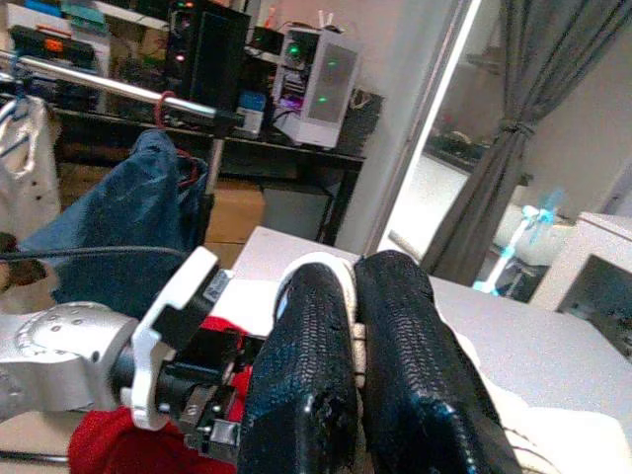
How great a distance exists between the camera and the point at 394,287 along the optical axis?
0.076 m

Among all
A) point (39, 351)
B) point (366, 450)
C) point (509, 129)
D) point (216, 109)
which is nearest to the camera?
point (366, 450)

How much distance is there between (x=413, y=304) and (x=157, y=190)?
75.8cm

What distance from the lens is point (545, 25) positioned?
124.1 cm

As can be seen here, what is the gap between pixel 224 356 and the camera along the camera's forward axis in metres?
0.260

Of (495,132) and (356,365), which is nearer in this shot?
(356,365)

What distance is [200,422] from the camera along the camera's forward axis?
0.240 metres

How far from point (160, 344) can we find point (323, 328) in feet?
0.637

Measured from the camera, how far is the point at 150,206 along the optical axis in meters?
0.745

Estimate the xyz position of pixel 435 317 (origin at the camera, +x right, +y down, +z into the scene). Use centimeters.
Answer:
(2.1, 1.5, 7.0)

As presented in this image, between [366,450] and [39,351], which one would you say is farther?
[39,351]

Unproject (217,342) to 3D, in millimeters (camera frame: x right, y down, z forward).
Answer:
(-66, 76, 269)

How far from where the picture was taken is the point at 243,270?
64.3 cm

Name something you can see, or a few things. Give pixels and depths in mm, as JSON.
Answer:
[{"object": "clothes rail", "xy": [116, 88], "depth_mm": 763}]

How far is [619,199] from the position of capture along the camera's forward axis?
124.1 cm

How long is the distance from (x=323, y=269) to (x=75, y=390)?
9.50 inches

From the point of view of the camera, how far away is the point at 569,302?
3.307ft

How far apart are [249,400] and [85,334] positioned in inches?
9.27
